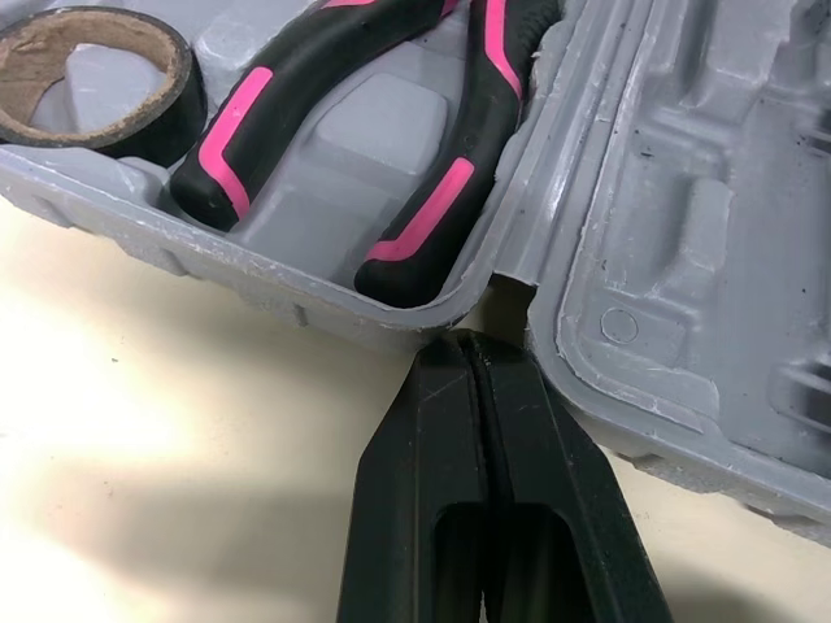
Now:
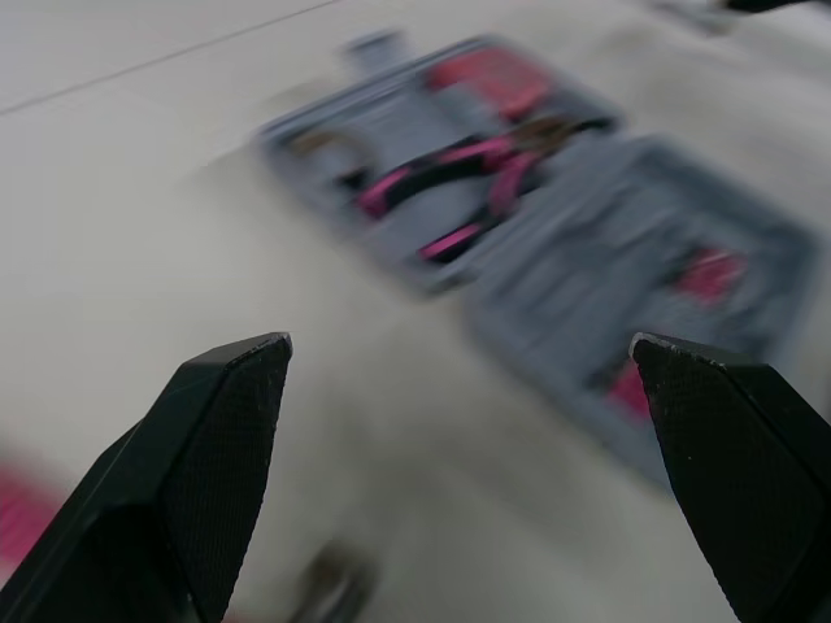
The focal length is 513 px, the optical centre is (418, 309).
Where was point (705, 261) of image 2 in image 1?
out of view
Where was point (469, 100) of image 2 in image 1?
out of view
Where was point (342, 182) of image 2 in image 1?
[134, 140]
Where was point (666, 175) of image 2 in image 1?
out of view
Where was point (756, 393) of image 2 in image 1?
on the gripper
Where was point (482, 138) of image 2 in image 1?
out of view
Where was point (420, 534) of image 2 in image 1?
out of view
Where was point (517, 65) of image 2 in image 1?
out of view
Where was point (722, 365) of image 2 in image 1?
on the gripper
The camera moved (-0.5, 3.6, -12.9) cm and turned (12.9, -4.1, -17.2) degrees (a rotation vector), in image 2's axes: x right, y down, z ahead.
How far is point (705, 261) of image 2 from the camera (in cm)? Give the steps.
Match in image 1: out of view, so can't triangulate
Estimated depth ≈ 25.3 cm
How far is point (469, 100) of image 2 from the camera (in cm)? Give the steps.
Match in image 1: out of view, so can't triangulate
Estimated depth ≈ 30.0 cm
